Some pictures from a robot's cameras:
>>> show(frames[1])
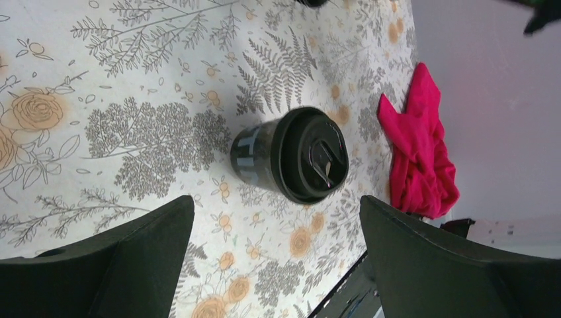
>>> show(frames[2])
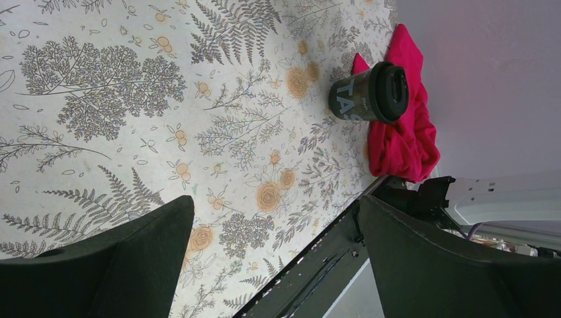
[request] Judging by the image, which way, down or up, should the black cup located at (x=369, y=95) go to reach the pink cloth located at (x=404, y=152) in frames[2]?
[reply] down
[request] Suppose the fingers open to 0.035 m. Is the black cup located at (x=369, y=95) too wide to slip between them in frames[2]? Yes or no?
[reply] Yes
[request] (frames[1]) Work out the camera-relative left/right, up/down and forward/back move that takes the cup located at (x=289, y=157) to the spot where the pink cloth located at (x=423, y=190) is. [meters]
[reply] right: 0.281, down: 0.061, forward: 0.342
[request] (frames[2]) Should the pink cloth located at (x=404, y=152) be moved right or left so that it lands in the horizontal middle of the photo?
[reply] left
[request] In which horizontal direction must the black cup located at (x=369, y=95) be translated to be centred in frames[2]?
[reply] left
